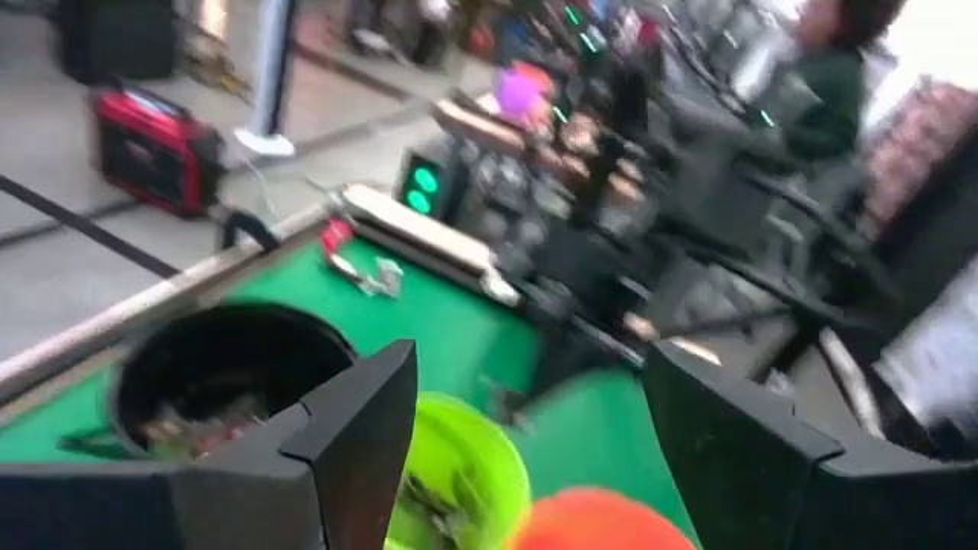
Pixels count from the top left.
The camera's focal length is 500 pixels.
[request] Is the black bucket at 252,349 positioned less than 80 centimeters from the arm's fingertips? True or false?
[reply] true
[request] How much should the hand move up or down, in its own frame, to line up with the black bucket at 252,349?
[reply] down by 15.8 centimeters
